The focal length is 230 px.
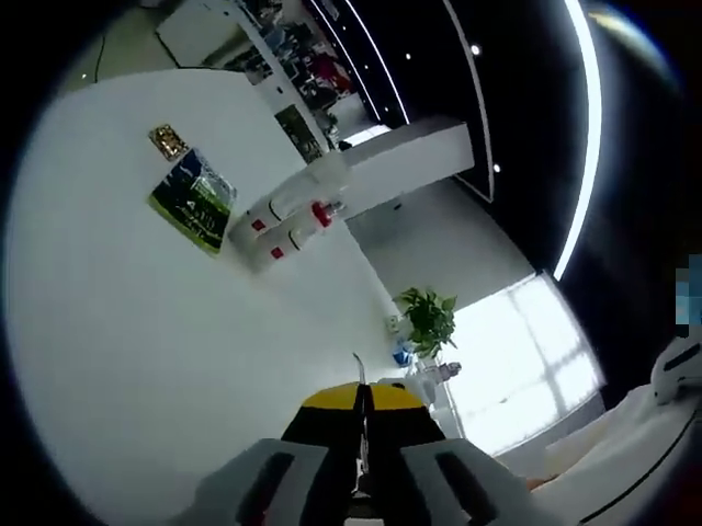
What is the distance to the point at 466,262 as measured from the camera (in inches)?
109.31

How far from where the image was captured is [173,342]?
0.148 meters

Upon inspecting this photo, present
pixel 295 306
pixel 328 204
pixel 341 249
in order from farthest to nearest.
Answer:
pixel 341 249 → pixel 295 306 → pixel 328 204

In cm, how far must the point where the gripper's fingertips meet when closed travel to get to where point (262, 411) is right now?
17.0

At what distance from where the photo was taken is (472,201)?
327.6cm

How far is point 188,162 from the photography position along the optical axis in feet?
0.745

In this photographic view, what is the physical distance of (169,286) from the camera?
164 mm

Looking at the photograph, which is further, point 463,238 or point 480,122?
point 463,238

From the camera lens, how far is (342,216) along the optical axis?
3.011m

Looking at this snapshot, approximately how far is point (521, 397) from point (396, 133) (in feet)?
11.531

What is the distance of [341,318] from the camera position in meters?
0.589

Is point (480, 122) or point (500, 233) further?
point (500, 233)

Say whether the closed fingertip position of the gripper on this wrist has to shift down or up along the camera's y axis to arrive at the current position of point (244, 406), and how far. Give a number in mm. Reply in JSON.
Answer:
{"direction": "down", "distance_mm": 83}

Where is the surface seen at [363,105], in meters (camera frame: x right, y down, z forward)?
(0.051, -4.430, 4.772)

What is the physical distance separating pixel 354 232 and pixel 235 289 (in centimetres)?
348.3

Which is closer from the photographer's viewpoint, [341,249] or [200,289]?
[200,289]

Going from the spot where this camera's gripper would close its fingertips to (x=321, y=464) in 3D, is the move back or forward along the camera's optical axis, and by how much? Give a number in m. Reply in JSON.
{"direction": "back", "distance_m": 0.075}

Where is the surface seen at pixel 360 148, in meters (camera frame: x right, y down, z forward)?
(-0.017, -1.703, 2.721)

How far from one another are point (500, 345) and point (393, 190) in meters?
2.309

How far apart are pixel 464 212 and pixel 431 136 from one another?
4.348 ft

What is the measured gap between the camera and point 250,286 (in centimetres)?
29.5

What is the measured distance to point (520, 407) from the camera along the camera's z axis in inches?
67.12

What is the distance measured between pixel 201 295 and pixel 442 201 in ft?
12.418

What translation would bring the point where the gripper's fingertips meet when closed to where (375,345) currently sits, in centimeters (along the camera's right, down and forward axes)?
(5.1, 18.6, 65.7)

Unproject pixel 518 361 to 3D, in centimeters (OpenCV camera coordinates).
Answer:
(169.6, 90.4, 197.4)

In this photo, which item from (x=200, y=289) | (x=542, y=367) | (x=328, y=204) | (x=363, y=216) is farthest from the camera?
(x=363, y=216)

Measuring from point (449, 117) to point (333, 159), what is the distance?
3244 millimetres
